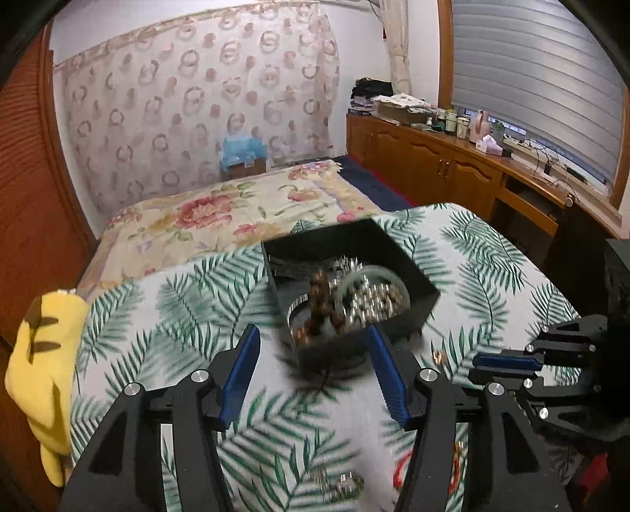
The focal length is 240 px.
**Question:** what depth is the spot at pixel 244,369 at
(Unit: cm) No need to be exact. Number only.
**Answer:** 9

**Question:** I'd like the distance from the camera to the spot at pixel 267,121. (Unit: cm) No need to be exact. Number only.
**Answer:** 171

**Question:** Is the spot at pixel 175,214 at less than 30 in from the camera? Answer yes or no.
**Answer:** No.

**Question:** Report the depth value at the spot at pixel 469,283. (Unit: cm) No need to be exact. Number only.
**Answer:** 27

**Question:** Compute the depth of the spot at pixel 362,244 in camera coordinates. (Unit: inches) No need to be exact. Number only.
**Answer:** 11

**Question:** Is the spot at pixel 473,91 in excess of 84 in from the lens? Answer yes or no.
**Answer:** No.

